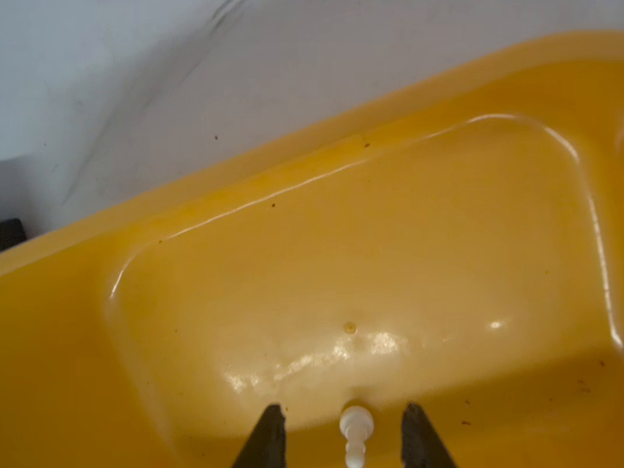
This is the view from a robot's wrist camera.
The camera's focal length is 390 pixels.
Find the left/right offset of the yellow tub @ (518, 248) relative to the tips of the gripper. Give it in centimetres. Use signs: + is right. +7.5
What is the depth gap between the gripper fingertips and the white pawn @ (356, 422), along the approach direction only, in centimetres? 5.7
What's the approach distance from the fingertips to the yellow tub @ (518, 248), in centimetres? 7.3
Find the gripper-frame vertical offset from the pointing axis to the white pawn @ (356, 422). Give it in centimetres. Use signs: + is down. +7.8
